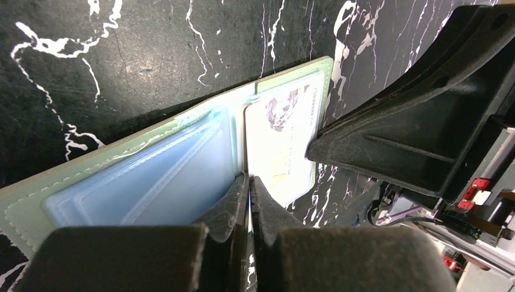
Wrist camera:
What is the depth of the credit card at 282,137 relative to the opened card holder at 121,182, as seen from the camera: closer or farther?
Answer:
farther
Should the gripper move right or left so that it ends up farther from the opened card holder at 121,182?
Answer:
right
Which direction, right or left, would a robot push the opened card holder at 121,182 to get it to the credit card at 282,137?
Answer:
right
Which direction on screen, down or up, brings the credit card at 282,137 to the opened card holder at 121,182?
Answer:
down
